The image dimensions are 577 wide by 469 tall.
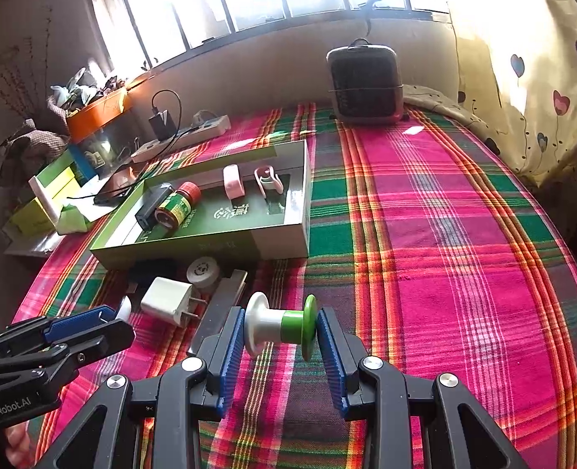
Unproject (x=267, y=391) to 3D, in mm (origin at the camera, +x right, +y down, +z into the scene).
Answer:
(-12, 91, 131)

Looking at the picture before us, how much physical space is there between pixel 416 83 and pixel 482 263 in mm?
504

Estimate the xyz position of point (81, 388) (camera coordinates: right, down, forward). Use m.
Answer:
(-0.183, 0.134, 0.141)

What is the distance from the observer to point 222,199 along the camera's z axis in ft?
0.96

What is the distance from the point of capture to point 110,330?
0.11m

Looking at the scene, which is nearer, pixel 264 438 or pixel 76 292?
pixel 264 438

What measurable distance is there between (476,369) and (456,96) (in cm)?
57.7

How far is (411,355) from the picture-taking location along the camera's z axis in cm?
12.7

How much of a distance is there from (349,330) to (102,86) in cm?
83.4

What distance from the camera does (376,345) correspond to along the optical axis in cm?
13.7

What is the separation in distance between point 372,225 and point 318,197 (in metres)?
0.07

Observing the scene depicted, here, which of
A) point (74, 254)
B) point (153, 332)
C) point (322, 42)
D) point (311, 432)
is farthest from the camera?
point (322, 42)

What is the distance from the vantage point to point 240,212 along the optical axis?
265mm

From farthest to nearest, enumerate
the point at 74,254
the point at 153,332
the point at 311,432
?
the point at 74,254 > the point at 153,332 > the point at 311,432

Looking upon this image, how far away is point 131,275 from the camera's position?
0.711 ft

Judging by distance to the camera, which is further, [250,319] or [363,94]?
[363,94]

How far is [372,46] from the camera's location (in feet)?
0.97

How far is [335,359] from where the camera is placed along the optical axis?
3.08 inches

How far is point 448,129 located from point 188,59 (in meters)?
0.63

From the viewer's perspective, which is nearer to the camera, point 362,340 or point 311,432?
point 311,432

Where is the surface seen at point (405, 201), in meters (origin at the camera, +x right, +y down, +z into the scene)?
(0.111, -0.032, 0.226)

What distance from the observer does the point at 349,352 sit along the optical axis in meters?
0.08
